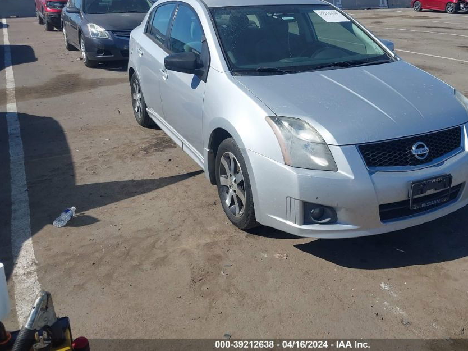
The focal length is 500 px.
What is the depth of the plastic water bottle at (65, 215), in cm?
401.6
